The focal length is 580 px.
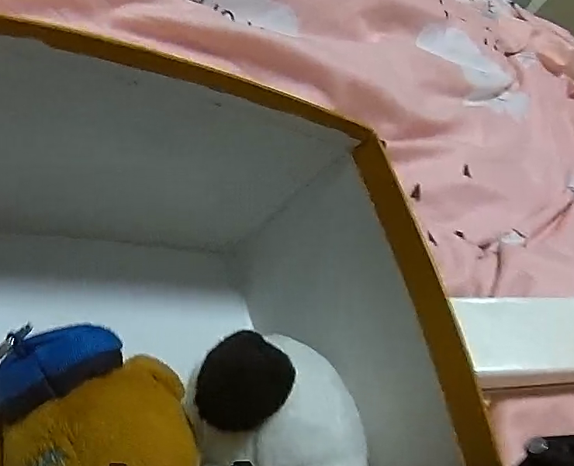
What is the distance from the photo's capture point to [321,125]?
246 mm

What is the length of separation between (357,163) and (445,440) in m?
0.13

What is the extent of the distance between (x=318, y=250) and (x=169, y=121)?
0.10 m

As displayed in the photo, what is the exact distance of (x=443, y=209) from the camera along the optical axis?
0.48 m

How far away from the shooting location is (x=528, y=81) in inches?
34.82

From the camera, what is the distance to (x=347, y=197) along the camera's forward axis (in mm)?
266

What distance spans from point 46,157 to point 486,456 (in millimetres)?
202

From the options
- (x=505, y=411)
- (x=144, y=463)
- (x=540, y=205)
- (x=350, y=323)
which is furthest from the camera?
(x=540, y=205)

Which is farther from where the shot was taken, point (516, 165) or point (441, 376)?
point (516, 165)

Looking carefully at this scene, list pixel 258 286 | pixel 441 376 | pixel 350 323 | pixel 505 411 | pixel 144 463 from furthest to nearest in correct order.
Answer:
1. pixel 505 411
2. pixel 258 286
3. pixel 350 323
4. pixel 441 376
5. pixel 144 463

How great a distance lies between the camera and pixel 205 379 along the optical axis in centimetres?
18.9

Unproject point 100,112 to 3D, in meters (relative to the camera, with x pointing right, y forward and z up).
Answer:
(-0.066, 0.201, 0.046)

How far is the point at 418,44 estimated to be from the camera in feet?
2.06

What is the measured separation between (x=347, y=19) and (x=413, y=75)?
0.09 metres

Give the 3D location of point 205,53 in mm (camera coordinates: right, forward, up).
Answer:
(-56, 417, 136)

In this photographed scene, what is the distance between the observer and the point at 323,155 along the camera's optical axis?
0.866ft

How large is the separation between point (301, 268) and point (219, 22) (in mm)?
231

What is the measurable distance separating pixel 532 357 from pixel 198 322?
0.23 m

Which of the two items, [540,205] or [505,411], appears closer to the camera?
[505,411]

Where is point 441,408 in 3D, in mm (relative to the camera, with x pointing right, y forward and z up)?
(63, 214, -66)

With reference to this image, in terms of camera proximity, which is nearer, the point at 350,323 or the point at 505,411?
the point at 350,323

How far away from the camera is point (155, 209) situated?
262 millimetres

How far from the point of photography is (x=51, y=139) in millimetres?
203
